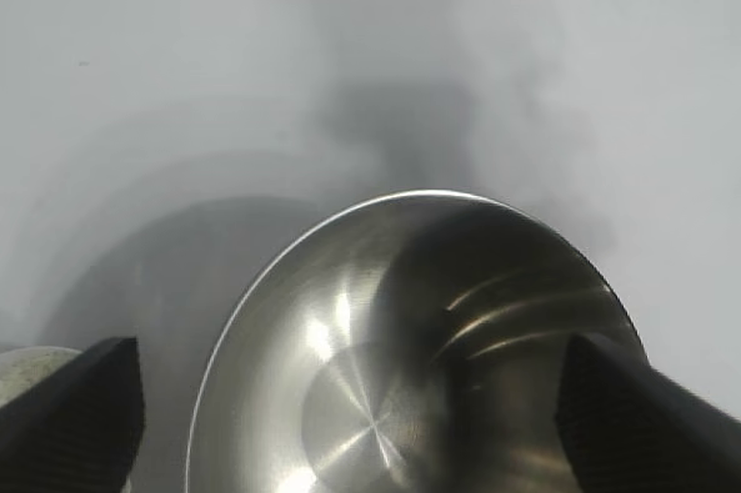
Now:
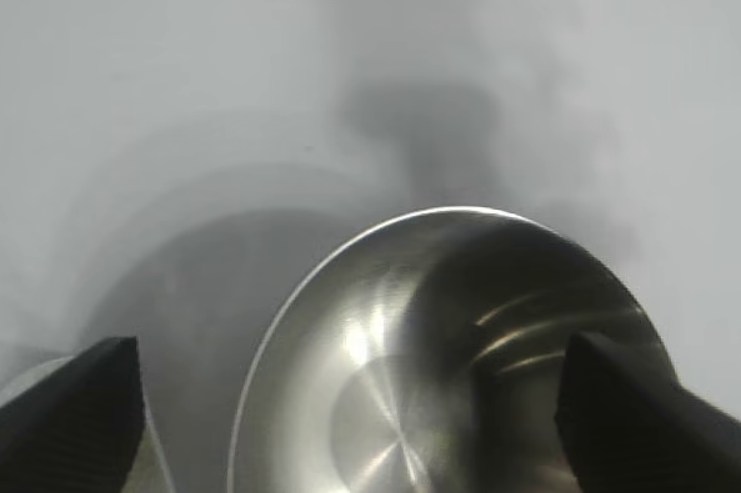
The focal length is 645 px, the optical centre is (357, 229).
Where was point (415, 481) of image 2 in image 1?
[388, 468]
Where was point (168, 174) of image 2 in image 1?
[132, 163]
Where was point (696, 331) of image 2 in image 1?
[672, 314]
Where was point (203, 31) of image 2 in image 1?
[167, 18]
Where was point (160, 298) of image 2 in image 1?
[125, 289]
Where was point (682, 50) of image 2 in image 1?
[658, 33]
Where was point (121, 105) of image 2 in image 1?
[83, 93]
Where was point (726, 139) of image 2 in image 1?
[702, 122]
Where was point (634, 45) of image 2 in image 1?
[609, 28]
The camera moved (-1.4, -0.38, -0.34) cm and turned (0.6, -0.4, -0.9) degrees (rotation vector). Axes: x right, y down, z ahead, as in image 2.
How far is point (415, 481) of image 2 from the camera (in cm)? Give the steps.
In image 1: (388, 468)
Lens distortion: small
With the camera's turn undone = (388, 468) rotated by (-0.6, 0.4, 0.9) degrees = (389, 476)
Disparity in x = 389 - 415 = -26 px
Pixels from centre = 389 - 357 = 32 px
Depth = (focal length × move right - pixels from centre × move ahead) / disparity = (645 × (-1.4) - 32 × (-0.34)) / (-26) = (-903 - (-10.88)) / (-26) = -892.12 / (-26) = 34.3 cm
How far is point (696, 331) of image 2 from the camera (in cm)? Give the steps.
In image 1: (672, 314)
Lens distortion: small
With the camera's turn undone = (672, 314) rotated by (-0.6, 0.4, 0.9) degrees = (677, 326)
Disparity in x = 677 - 696 = -19 px
Pixels from centre = 677 - 357 = 320 px
Depth = (focal length × move right - pixels from centre × move ahead) / disparity = (645 × (-1.4) - 320 × (-0.34)) / (-19) = (-903 - (-108.8)) / (-19) = -794.2 / (-19) = 41.8 cm
